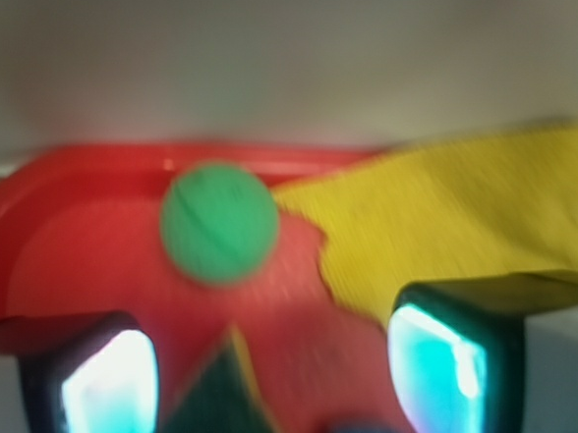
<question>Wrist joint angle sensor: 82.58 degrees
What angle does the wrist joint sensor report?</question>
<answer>82.58 degrees</answer>
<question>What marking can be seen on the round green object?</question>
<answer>a dark diagonal line</answer>
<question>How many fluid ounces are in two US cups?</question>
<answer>There are 16 US fluid ounces in two US cups.</answer>
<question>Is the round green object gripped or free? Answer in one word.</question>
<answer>free</answer>
<question>Between the ball near (219, 224) and point (244, 194), how far is it?</question>
<answer>0.5 inches</answer>
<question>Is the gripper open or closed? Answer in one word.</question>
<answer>open</answer>
